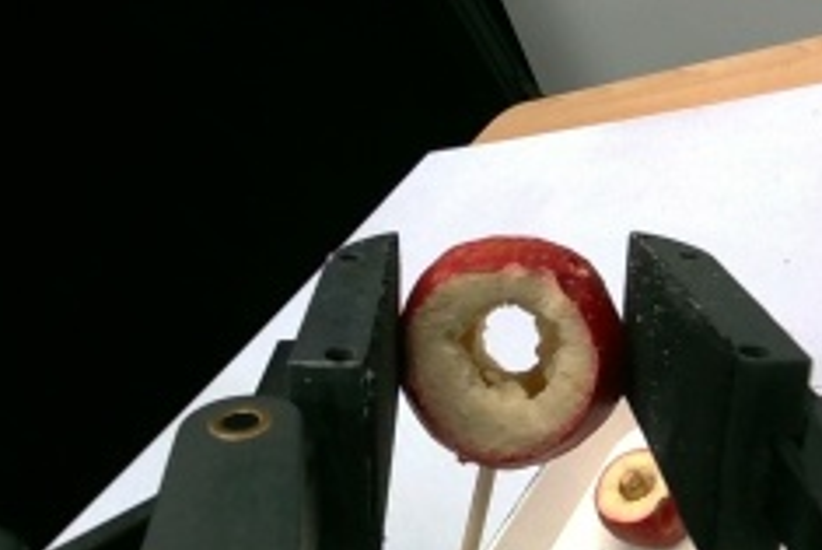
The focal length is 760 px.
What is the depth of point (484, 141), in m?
0.632
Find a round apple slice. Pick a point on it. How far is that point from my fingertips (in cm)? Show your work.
Where the fingertips would meet: pixel (510, 292), depth ≈ 11.2 cm
Round apple slice: pixel (508, 415), depth ≈ 8.3 cm
Ahead = object depth - fingertip depth = 8.3 - 11.2 = -2.9 cm
Right of the fingertips ≈ -0.2 cm
Down from the fingertips ≈ 1.2 cm
Total distance = √(ahead² + right² + down²) = √((-2.9)² + (-0.2)² + 1.2²) = 3.1 cm
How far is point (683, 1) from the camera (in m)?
1.605
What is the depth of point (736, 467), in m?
0.072
